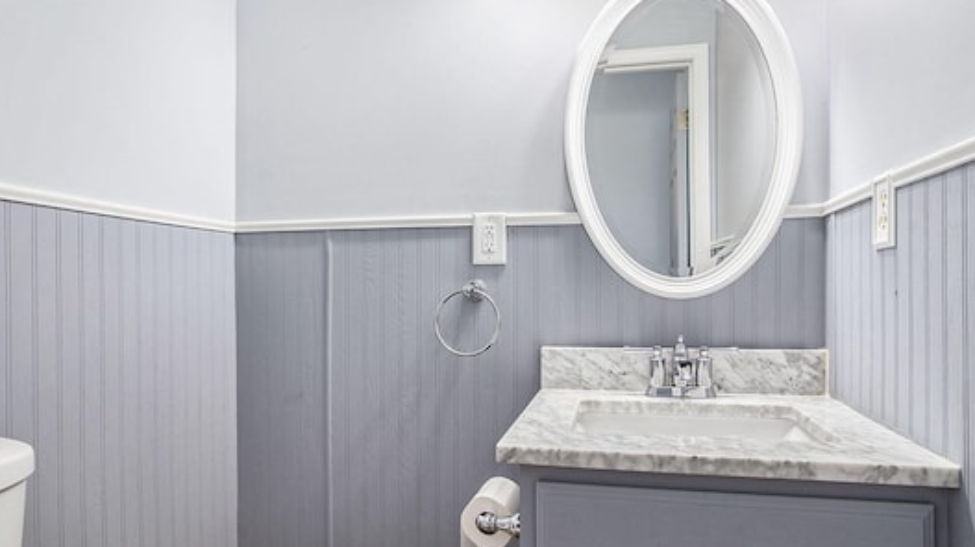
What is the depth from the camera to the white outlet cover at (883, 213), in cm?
113.0
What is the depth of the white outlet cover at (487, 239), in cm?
162.7
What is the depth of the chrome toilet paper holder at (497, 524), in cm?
121.2
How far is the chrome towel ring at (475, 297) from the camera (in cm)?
163.4
